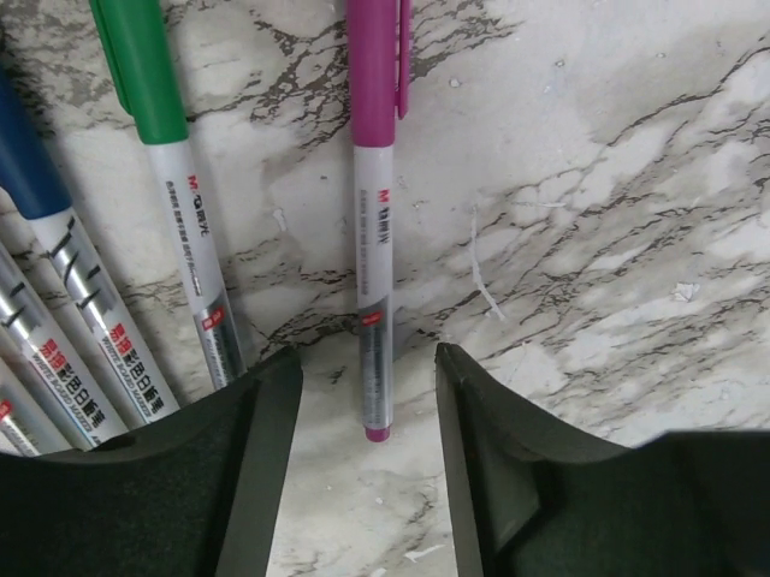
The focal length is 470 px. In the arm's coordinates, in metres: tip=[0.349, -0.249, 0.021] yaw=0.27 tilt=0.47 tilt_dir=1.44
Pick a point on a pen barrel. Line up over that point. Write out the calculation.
Pen barrel: pixel (373, 18)
Spot straight below the gripper: (366, 353)
Gap right in the picture ~ 0.003 m
Gap up in the picture ~ 0.092 m
Picture right, in the arm's axes = (cos(yaw), sin(yaw)) = (cos(0.27), sin(0.27)) = (0.964, 0.267)
Picture up, in the arm's axes = (-sin(yaw), cos(yaw)) = (-0.267, 0.964)
Move = gap right * picture right + gap up * picture up = 0.003 * (0.964, 0.267) + 0.092 * (-0.267, 0.964) = (-0.022, 0.089) m
Goal = tip + move = (0.349, -0.249) + (-0.022, 0.089) = (0.327, -0.160) m
Distance to move = sqrt((-0.022)**2 + 0.089**2) = 0.092 m
Lined up already (within 0.02 m)? 0.092 >= 0.02, so no
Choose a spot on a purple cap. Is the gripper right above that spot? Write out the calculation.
Purple cap: pixel (375, 435)
Spot straight below the gripper: (366, 353)
Gap right in the picture ~ 0.002 m
Gap up in the picture ~ -0.036 m
Picture right, in the arm's axes = (cos(yaw), sin(yaw)) = (cos(0.27), sin(0.27)) = (0.964, 0.267)
Picture up, in the arm's axes = (-sin(yaw), cos(yaw)) = (-0.267, 0.964)
Move = gap right * picture right + gap up * picture up = 0.002 * (0.964, 0.267) + (-0.036) * (-0.267, 0.964) = (0.012, -0.034) m
Goal = tip + move = (0.349, -0.249) + (0.012, -0.034) = (0.361, -0.283) m
Distance to move = sqrt(0.012**2 + (-0.034)**2) = 0.036 m
Lined up (within 0.02 m)? 0.036 >= 0.02, so no
